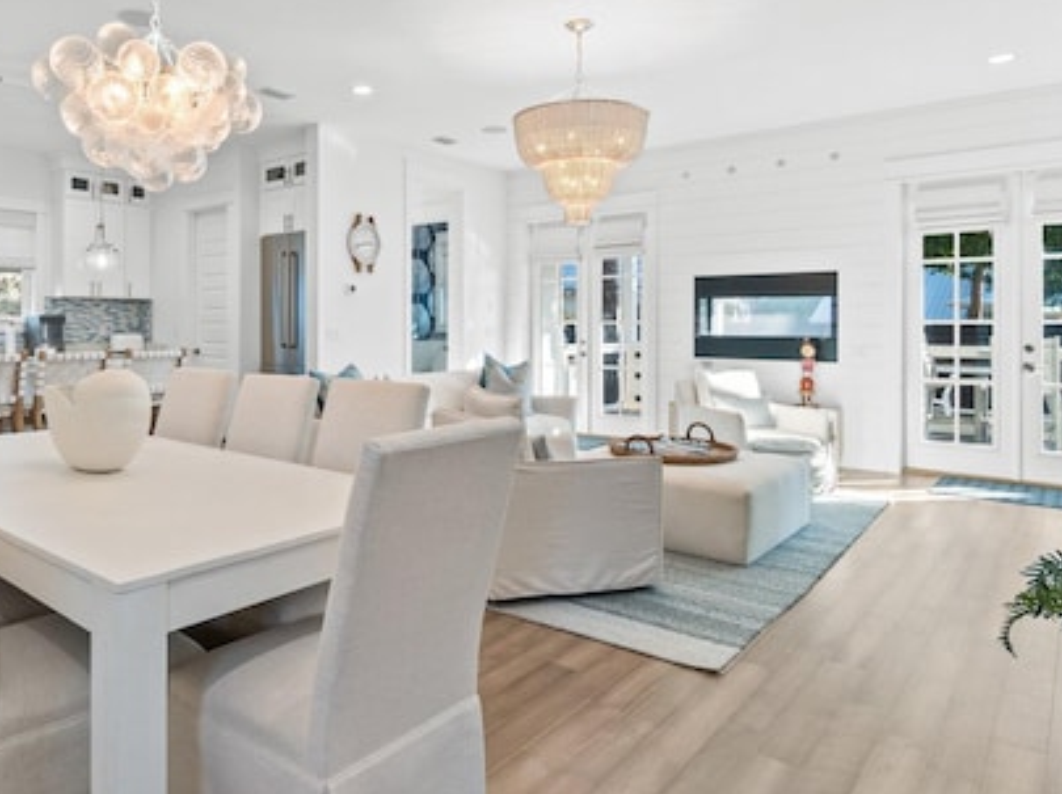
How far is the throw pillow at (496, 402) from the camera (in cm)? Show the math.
Endpoints: (464, 400), (522, 407)
Real size ≈ 35.2 cm
Size in pixels = √((522 - 464)² + (407 - 400)²) = 58 px
Focal length ≈ 790 px
Distance from the camera = focal length × real size / size in pixels = 790 × 35.2 / 58 = 479.4 cm
